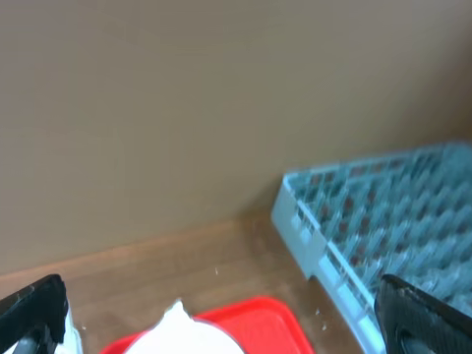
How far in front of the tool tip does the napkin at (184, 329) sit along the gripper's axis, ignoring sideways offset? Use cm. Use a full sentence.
Only counting the approach direction, the napkin at (184, 329) is forward of the fingertip plane by 24.4 cm.
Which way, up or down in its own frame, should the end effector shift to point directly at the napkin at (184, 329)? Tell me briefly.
Go down.
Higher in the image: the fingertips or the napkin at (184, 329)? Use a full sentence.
In the image, the fingertips appear higher than the napkin at (184, 329).
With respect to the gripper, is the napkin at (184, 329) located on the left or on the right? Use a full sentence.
With the gripper as reference, the napkin at (184, 329) sits to the left.
